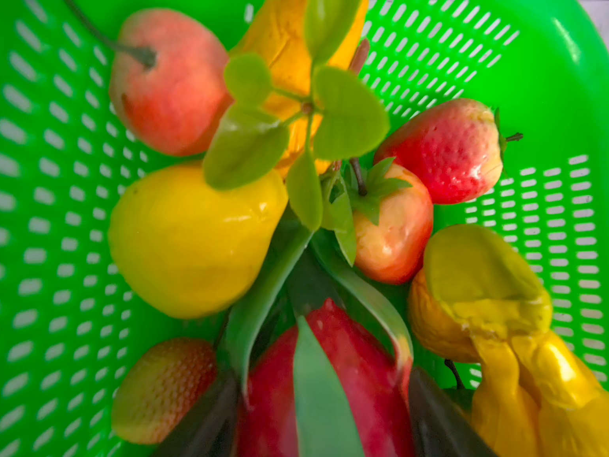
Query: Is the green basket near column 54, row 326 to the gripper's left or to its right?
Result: Left, judging by the image.
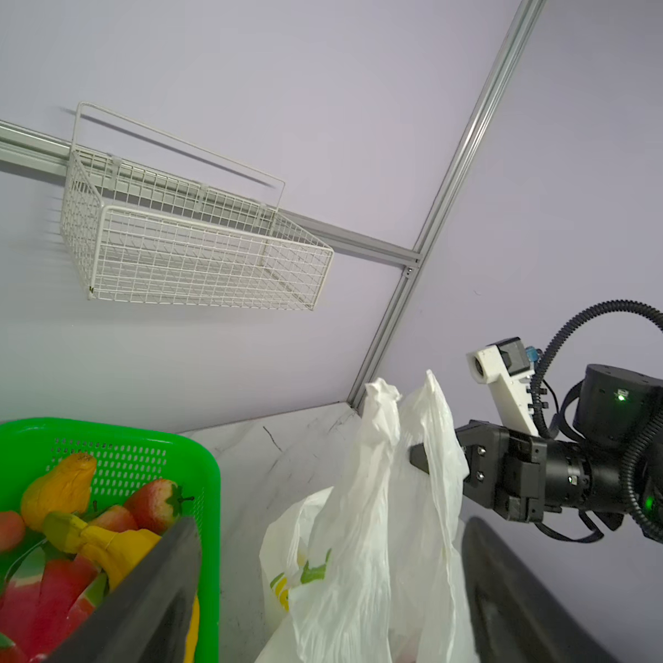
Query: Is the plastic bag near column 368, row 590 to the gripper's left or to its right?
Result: Right, judging by the image.
